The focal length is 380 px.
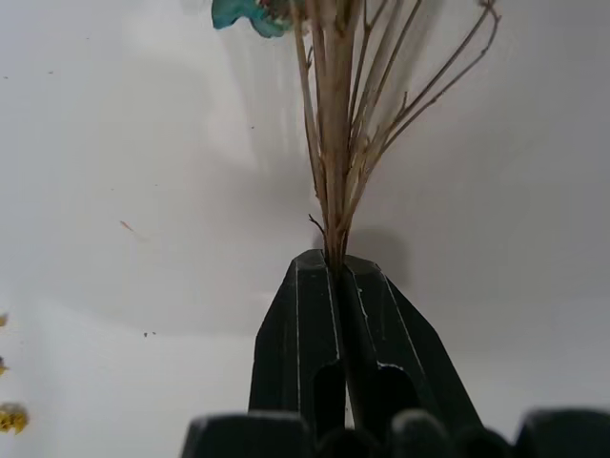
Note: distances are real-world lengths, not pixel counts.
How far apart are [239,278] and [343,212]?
4.7 cm

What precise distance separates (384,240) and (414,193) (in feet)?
0.054

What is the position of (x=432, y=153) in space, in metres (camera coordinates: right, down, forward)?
(0.037, -0.021, 0.105)

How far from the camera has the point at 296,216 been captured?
0.114 meters

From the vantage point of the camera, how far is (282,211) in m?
0.114

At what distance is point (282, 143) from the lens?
0.365 feet

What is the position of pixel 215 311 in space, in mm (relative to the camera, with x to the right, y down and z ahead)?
(-27, 27, 121)

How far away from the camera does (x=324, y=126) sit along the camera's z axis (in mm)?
83

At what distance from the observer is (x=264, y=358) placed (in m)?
0.063

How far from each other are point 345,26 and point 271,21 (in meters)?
0.025

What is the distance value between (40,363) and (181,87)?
0.105m

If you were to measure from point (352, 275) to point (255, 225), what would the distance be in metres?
0.045

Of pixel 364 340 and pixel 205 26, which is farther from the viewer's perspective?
pixel 205 26

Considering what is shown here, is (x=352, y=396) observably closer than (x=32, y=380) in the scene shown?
Yes

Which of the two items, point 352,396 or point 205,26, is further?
point 205,26

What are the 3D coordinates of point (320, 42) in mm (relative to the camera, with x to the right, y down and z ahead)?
(4, -39, 79)

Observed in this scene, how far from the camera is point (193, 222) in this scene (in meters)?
0.117

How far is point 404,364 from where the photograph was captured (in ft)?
0.202

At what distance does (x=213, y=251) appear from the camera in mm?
118

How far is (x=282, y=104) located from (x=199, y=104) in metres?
0.025

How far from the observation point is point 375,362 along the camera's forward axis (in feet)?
0.204
